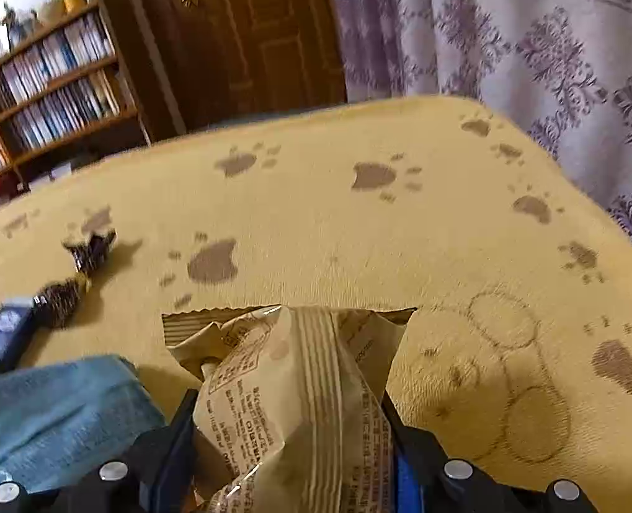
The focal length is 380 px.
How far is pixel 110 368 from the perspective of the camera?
14.4 cm

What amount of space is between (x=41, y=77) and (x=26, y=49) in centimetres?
16.6

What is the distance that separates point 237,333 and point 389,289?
11.7 cm

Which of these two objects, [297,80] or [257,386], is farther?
[297,80]

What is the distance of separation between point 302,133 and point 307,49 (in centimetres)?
131.3

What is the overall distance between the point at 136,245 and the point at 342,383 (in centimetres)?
24.7

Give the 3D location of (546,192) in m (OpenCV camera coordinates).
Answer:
(0.180, -0.054, 0.256)

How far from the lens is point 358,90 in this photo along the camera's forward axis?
131.2cm

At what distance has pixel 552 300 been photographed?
7.23 inches

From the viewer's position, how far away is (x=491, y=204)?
0.829 feet

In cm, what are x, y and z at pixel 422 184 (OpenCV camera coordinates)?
(8.1, -5.5, 28.0)

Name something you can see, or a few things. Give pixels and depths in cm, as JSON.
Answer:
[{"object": "tan striped snack bag", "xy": [301, 416], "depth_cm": 7.9}, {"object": "light blue snack pack", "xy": [59, 416], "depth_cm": 11.3}]

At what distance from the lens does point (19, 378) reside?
0.118 meters

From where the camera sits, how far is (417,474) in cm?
7.0

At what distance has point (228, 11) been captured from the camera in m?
1.322

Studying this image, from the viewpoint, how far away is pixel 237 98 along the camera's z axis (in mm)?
1590

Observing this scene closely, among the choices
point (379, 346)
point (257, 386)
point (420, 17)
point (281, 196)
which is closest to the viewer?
point (257, 386)

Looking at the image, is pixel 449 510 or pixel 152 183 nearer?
pixel 449 510
